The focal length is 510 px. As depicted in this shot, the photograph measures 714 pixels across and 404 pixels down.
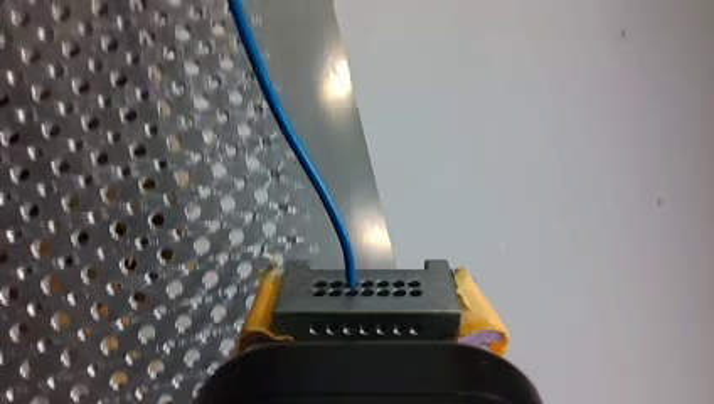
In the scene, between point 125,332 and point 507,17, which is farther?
point 507,17

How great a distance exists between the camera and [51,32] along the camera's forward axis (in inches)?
10.83

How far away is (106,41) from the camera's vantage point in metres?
0.283

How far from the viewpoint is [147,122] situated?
0.941 feet

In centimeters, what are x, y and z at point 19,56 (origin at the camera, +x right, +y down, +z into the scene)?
(-18.1, -8.5, 27.1)

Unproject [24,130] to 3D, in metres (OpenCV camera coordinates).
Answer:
(-0.178, -0.046, 0.271)

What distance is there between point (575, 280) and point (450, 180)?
0.131m

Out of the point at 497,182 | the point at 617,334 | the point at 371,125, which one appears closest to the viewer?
the point at 371,125

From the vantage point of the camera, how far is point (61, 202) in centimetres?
27.5

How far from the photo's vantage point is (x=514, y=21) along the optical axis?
14.93 inches

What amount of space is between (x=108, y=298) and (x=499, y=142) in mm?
279

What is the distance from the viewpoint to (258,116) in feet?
0.996

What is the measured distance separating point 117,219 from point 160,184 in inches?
1.19

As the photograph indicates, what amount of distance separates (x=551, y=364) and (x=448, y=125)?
0.201 meters

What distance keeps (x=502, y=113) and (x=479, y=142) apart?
0.029 m

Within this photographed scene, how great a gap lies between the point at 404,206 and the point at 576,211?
0.472 ft

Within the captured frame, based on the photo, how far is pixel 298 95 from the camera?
31.1cm

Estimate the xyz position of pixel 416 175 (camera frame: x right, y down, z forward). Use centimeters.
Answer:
(4.1, -2.8, 35.7)

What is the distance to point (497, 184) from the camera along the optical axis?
37.7cm

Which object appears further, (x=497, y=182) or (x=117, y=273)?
(x=497, y=182)

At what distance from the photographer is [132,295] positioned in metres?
0.284

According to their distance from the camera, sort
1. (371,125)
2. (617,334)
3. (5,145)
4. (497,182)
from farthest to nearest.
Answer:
(617,334) > (497,182) > (371,125) > (5,145)
